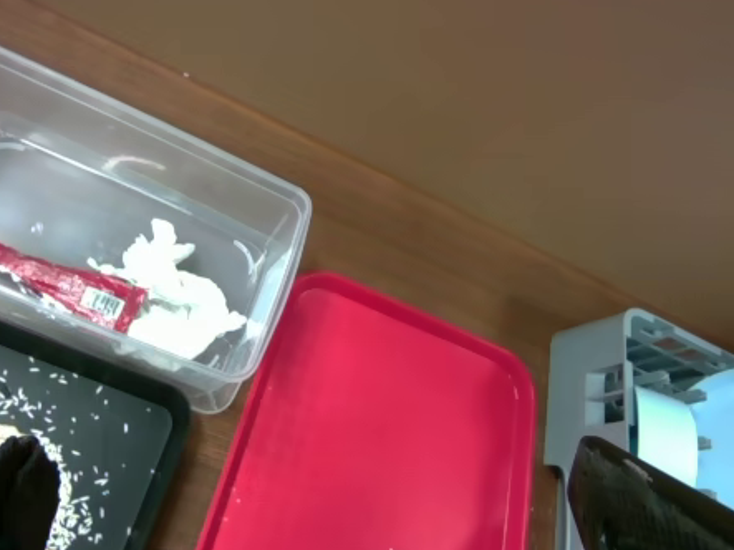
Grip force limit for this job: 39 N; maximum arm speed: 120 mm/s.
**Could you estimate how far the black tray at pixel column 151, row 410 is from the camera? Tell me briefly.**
I'd estimate 43.8 centimetres.

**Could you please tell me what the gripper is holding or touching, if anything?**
The gripper does not appear to be holding anything, though its left finger is over the dark tray with the white grains.

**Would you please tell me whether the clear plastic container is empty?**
No, it is not.

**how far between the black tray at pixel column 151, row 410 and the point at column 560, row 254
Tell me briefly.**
Close to 54.2 centimetres.

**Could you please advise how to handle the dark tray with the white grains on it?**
Keep it level and move it slowly so the loose grains don't spill.

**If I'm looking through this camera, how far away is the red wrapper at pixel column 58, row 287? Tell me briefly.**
I'd estimate 41.4 centimetres.

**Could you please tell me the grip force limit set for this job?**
The grip force limit is 39 N.

